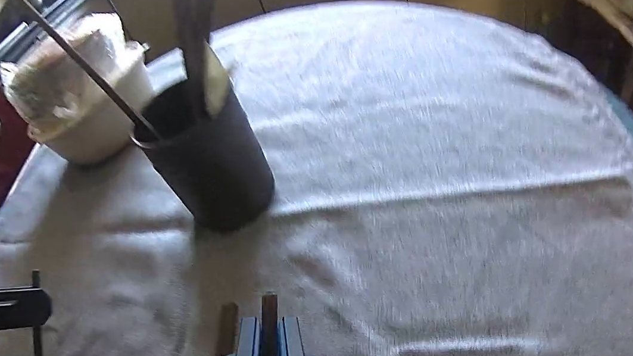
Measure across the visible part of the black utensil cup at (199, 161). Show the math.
Actual size ≈ 7.2 cm
Endpoints: (169, 185), (249, 123)
Size in pixels = √((249 - 169)² + (185 - 123)²) = 101 px
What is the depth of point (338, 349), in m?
0.21
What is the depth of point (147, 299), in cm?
28.2
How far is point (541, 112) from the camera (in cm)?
25.1
